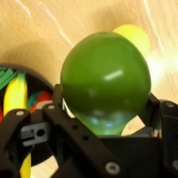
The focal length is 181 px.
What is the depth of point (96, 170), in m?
0.067
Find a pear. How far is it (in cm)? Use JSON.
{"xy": [106, 74], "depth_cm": 12.9}
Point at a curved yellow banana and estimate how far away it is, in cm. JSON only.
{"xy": [15, 96], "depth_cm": 25.2}
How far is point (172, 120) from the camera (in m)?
0.096
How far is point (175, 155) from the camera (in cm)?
7.3
